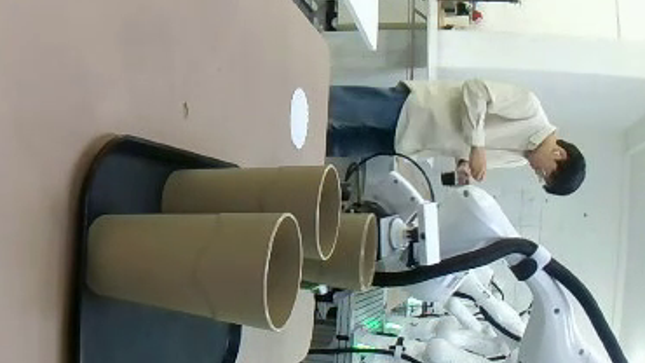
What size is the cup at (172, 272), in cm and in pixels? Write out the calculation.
True size ≈ 16.9 cm
Endpoints: (86, 272), (300, 272)
Apparent size = 300 - 86 = 214 px
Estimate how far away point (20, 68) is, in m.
0.397
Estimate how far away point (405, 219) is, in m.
0.797
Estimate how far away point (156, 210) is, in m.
0.592
